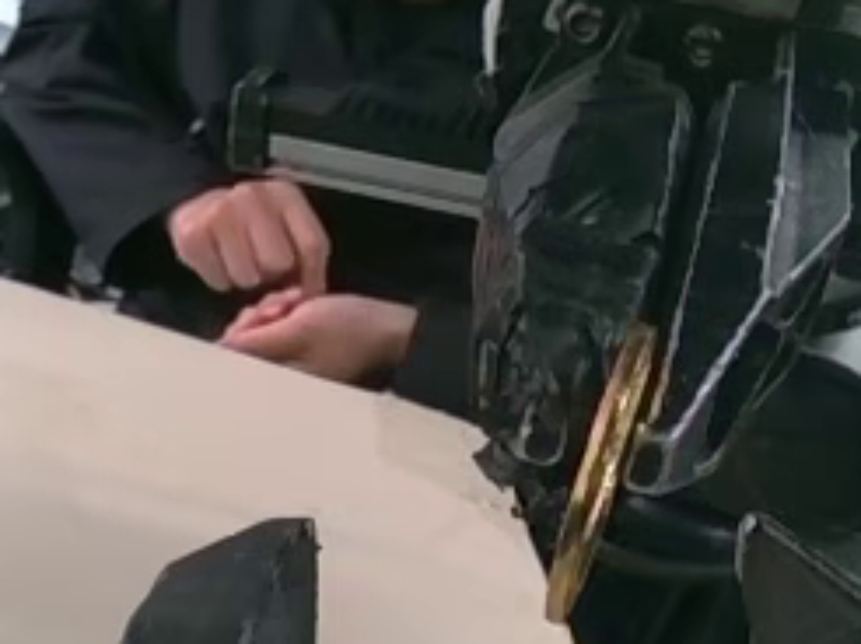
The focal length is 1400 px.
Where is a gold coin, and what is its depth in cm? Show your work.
Location: (624, 407)
Opposite edges: (550, 615), (653, 329)
Apparent size = sqrt((653 - 550)^2 + (615 - 329)^2) = 304 px
Actual size ≈ 2.4 cm
Distance = focal length * actual size / apparent size = 1400 * 2.4 / 304 = 11.1 cm
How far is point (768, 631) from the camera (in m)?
0.095
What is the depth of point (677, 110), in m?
0.133
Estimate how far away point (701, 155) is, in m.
0.132
